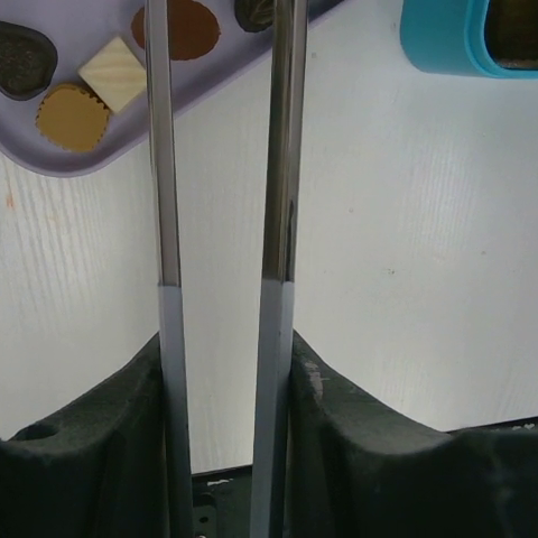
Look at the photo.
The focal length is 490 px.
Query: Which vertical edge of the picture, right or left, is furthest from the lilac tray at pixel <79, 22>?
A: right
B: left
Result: A
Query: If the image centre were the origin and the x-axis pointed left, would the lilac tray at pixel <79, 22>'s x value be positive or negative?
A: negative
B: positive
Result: B
